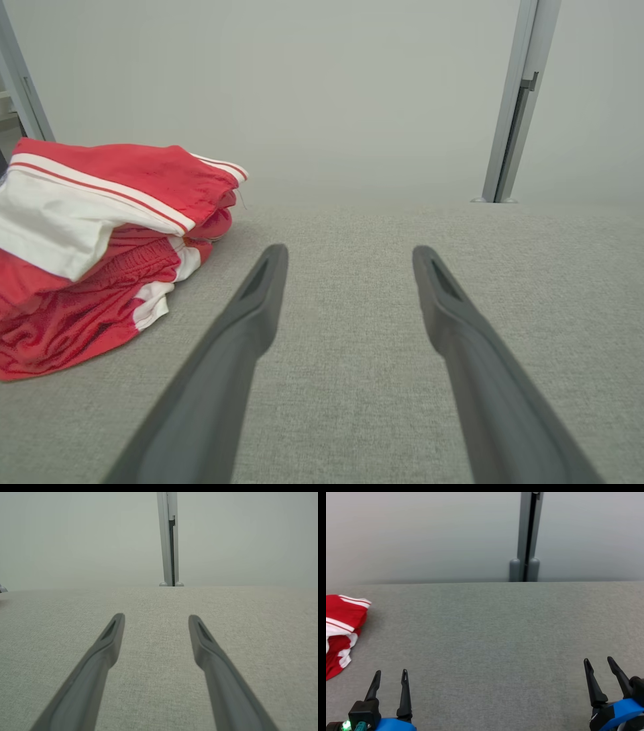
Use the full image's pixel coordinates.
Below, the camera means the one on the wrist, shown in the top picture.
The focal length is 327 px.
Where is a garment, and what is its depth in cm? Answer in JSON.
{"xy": [93, 249], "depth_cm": 20.9}
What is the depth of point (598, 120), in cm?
64.3
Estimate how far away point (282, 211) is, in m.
0.436
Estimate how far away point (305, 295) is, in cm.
27.6
